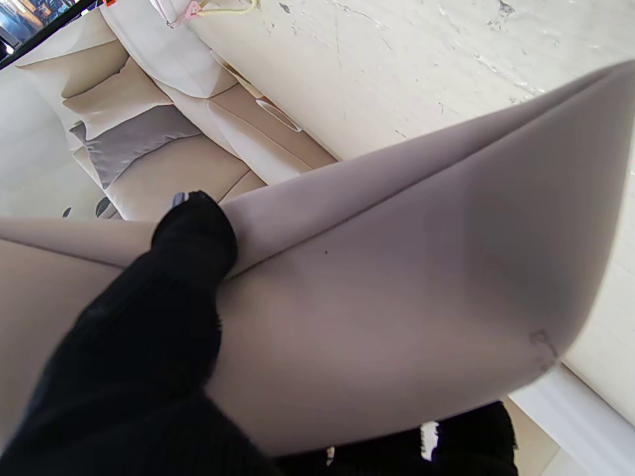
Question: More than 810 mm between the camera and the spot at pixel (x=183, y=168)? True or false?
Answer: False

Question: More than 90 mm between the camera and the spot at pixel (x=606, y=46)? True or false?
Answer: True

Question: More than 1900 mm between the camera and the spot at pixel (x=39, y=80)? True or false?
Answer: False

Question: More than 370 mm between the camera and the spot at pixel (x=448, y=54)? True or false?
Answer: False

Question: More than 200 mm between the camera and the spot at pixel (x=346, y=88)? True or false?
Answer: True

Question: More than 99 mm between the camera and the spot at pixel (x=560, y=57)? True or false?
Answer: True

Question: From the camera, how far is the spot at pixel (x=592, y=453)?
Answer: 360 mm

